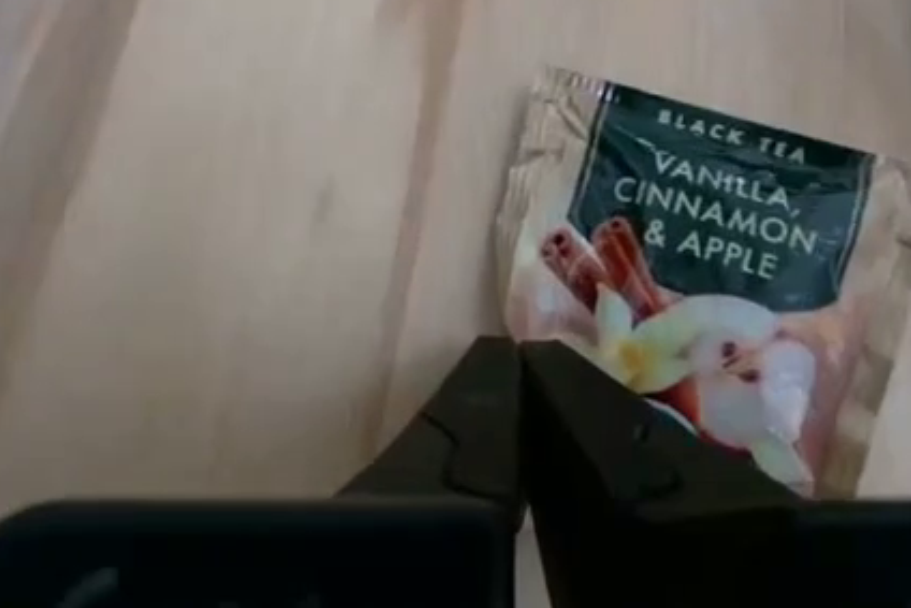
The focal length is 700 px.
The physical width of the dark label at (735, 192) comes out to 3 cm.
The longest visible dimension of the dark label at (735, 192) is 5 cm.
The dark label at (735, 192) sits 12 cm from the camera.
